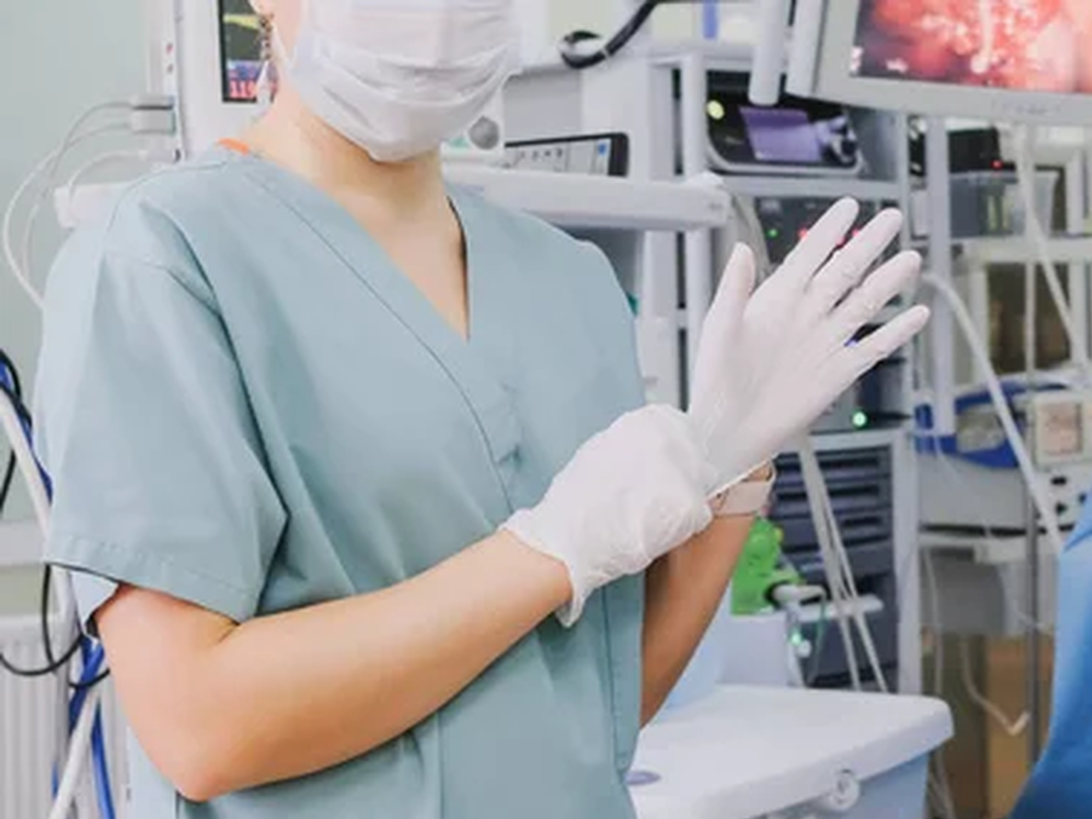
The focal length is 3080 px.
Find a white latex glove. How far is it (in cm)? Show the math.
Pixel: (796, 338)
Edge pixels: (704, 451), (900, 214)
Size in pixels = sqrt((900 - 704)^2 + (451 - 214)^2) = 308 px
True size ≈ 19.3 cm
Distance from the camera = focal length * true size / size in pixels = 3080 * 19.3 / 308 = 193.0 cm
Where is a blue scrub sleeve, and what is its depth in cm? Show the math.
Pixel: (151, 436)
Edge pixels: (99, 237), (194, 604)
Size in pixels = sqrt((194 - 99)^2 + (604 - 237)^2) = 379 px
True size ≈ 21.4 cm
Distance from the camera = focal length * true size / size in pixels = 3080 * 21.4 / 379 = 173.9 cm
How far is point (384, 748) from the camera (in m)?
1.802
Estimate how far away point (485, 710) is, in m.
1.823
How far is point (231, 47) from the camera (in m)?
2.575
